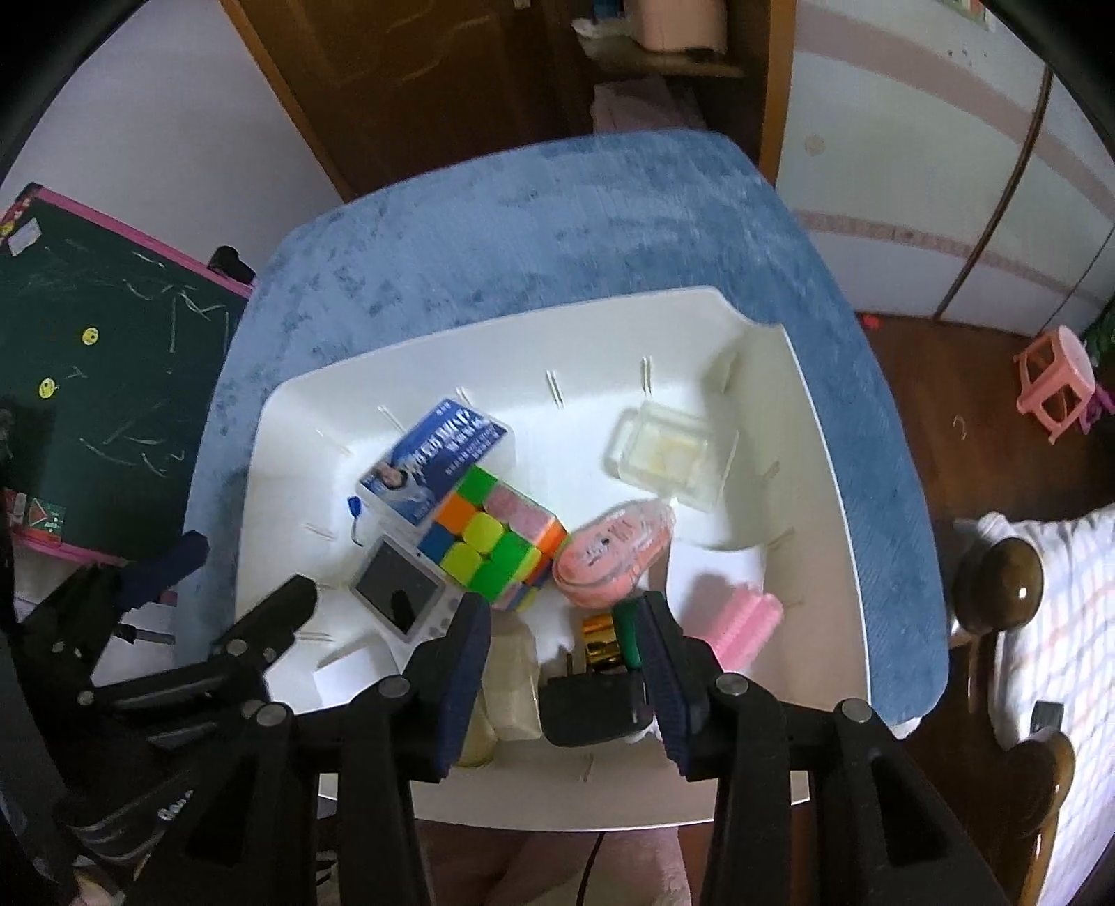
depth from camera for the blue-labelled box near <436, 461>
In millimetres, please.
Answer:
About 227 millimetres.
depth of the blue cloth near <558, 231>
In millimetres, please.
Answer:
About 336 millimetres.
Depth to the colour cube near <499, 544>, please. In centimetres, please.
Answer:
About 19.7 centimetres.
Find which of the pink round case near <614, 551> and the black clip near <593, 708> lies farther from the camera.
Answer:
The pink round case.
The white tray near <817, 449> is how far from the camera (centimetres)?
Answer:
About 15.8 centimetres.
